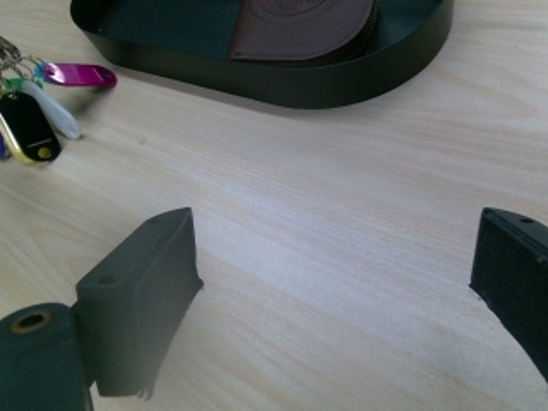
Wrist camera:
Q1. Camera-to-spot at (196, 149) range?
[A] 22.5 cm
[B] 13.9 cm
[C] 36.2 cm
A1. A

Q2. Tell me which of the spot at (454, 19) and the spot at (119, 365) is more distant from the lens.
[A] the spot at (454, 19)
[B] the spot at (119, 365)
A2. A

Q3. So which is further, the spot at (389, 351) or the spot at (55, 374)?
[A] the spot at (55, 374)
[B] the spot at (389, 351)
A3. B

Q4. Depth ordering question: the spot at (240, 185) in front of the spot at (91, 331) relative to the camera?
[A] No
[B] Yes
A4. A

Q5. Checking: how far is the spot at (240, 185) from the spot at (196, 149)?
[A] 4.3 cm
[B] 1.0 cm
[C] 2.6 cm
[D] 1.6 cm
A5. A

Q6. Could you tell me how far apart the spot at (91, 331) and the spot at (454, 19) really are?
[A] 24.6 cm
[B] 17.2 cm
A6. A

